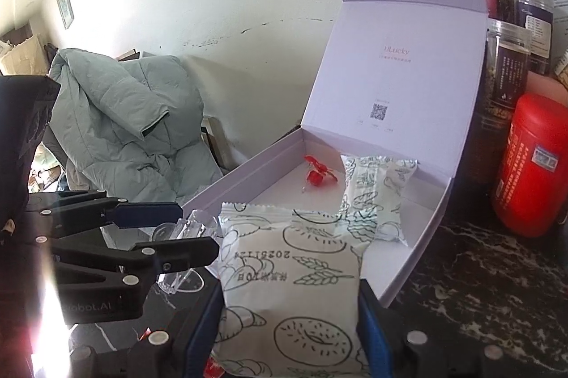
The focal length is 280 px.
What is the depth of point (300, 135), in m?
0.388
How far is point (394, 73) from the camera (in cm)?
29.2
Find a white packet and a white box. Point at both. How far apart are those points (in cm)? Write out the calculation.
White packet: pixel (289, 266), depth ≈ 10.6 cm
White box: pixel (406, 43), depth ≈ 27.8 cm
Difference in the image plane ≈ 28.2 cm
Depth difference = 27.8 − 10.6 = 17.2 cm
Distance = √(difference in the image plane² + depth difference²) = √(28.2² + 17.2²) = 33.0 cm
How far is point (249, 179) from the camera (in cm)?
35.1
